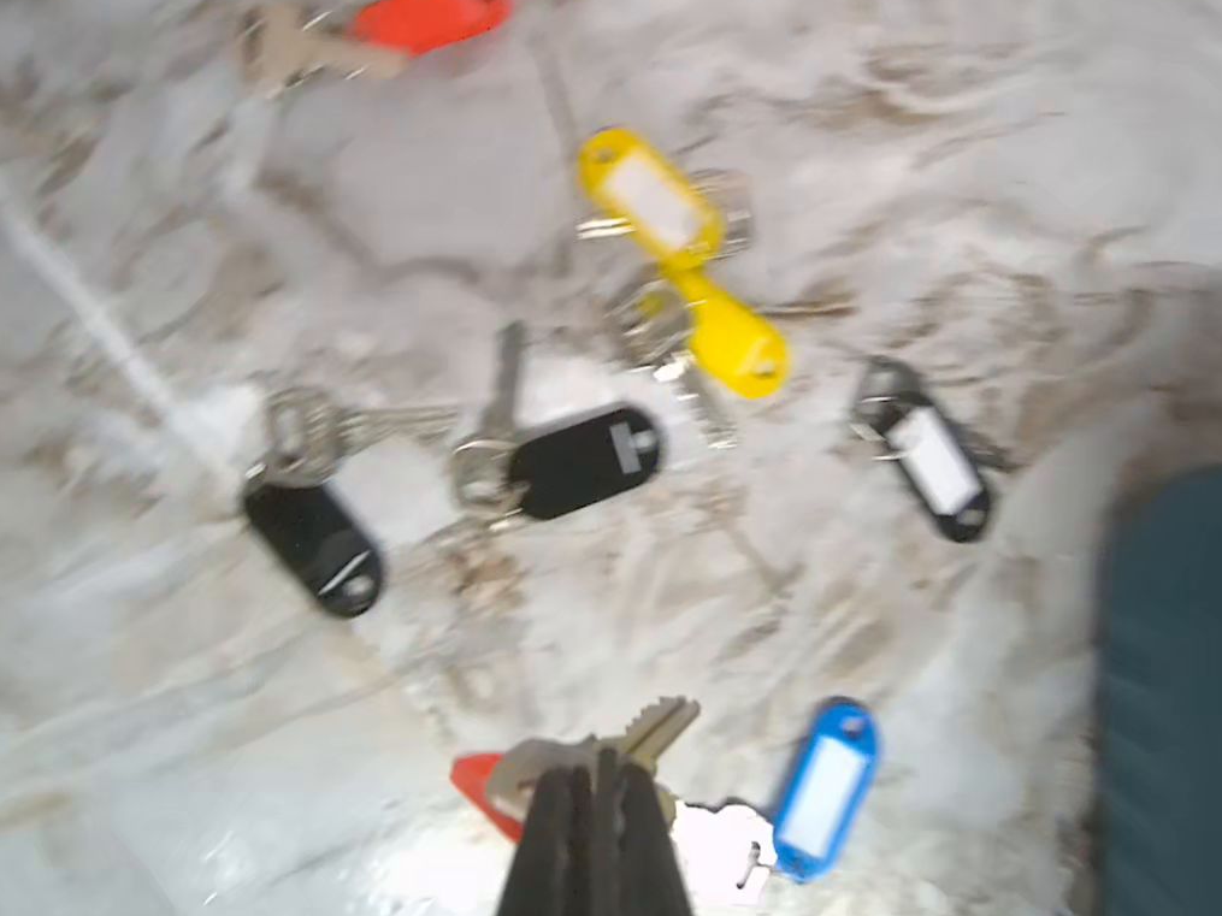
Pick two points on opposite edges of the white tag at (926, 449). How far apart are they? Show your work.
Physical size ≈ 3.1 cm
Edge pixels: (905, 417), (964, 504)
Apparent size = √((964 − 905)² + (504 − 417)²) = 105 px
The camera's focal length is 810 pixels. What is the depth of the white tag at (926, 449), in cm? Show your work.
Depth = focal length × physical size / apparent size = 810 × 3.1 / 105 = 23.9 cm
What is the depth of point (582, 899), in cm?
7.8
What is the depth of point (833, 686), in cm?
24.1
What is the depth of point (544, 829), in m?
0.08
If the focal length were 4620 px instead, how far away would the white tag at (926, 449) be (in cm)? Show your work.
Depth = focal length × physical size / apparent size = 4620 × 3.1 / 105 = 136.4 cm
